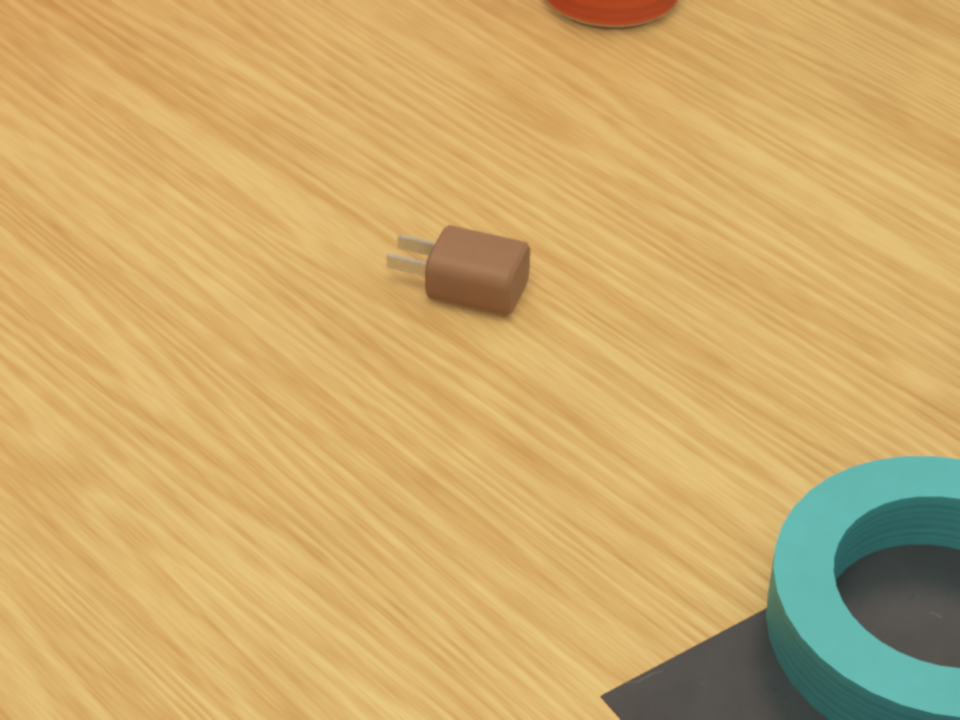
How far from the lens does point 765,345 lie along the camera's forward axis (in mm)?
819

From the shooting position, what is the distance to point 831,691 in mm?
674

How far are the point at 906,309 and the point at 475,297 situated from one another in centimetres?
17.1

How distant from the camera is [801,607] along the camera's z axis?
2.251ft

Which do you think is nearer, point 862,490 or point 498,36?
point 862,490

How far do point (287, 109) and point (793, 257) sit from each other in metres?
0.233

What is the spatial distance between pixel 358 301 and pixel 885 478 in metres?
0.224

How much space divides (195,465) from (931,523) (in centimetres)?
26.2

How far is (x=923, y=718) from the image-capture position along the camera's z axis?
658mm

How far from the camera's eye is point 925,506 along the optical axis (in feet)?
2.387

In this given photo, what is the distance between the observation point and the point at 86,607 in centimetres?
71.4

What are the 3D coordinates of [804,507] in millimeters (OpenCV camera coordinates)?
(110, 50, 719)

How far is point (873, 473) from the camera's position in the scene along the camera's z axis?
732 millimetres

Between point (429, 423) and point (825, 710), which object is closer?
point (825, 710)

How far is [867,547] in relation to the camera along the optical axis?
733 millimetres

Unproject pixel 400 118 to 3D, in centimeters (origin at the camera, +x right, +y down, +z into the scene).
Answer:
(-3.5, -10.6, 92.6)

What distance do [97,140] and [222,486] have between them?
220mm

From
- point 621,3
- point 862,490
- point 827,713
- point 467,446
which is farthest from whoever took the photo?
point 621,3

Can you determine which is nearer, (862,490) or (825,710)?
(825,710)

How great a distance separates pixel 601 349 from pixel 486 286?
5.0 centimetres

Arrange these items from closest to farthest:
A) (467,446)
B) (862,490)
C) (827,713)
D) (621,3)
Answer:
(827,713)
(862,490)
(467,446)
(621,3)

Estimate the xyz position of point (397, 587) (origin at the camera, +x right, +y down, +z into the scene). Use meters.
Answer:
(-0.028, 0.078, 0.723)

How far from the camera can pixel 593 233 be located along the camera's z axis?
86.8 cm
